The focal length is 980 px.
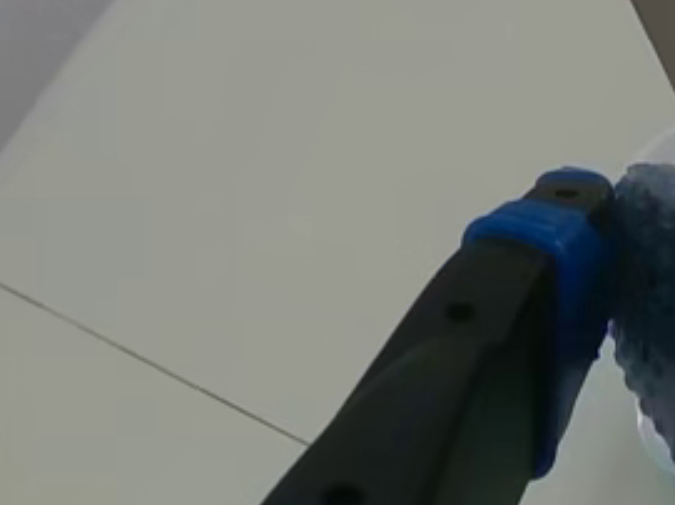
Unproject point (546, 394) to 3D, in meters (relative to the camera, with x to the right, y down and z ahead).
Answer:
(0.022, 0.015, 0.104)

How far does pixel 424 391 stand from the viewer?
0.079 metres

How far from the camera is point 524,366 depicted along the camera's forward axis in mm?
93

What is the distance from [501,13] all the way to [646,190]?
0.304m

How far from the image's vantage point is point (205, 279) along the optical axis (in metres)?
0.395

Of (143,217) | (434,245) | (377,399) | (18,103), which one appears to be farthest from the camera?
(18,103)

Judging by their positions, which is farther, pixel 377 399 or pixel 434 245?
pixel 434 245

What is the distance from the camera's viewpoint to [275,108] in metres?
0.420

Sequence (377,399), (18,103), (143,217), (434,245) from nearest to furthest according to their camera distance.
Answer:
(377,399) < (434,245) < (143,217) < (18,103)

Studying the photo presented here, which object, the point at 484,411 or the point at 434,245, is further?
the point at 434,245

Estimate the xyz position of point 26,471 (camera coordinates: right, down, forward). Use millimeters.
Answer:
(-112, 80, 395)

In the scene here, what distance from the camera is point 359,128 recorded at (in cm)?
39.2

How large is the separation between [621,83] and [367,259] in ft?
0.368

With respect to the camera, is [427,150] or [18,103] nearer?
[427,150]

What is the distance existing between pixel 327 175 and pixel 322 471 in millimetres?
320

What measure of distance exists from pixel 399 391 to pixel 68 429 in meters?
0.335

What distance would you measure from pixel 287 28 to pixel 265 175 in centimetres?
7.6

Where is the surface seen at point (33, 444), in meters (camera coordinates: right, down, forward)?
(-0.111, 0.071, 0.399)

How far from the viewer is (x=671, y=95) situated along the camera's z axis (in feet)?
1.072

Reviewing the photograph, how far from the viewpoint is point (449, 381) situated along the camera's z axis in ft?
0.262

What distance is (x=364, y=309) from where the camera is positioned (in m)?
0.352

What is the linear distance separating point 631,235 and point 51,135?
0.422 meters

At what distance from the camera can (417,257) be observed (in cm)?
35.0
